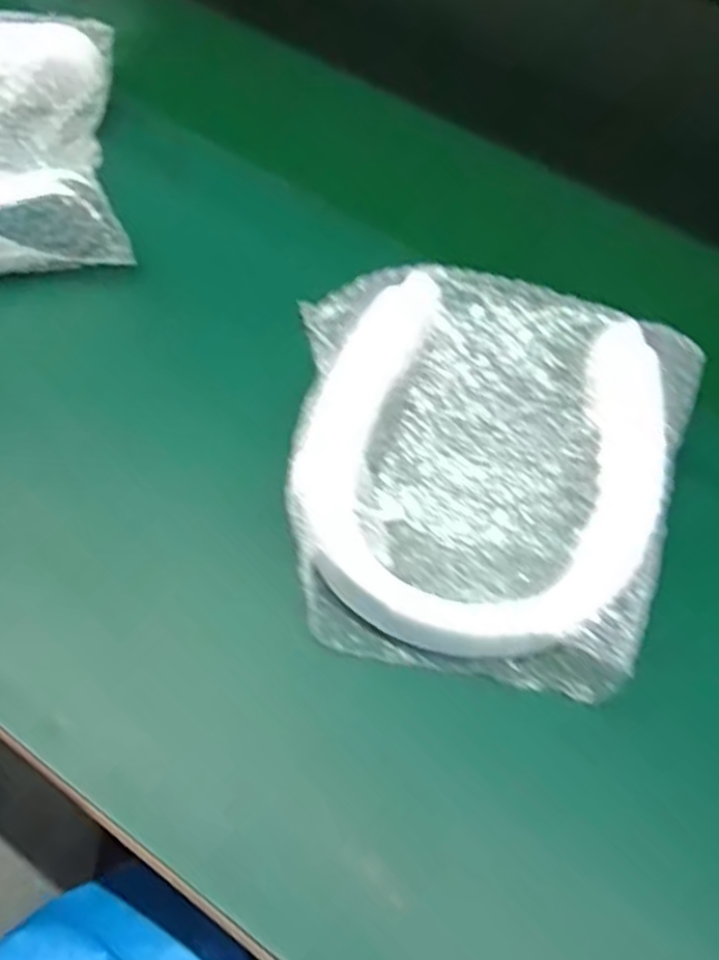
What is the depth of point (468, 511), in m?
0.406
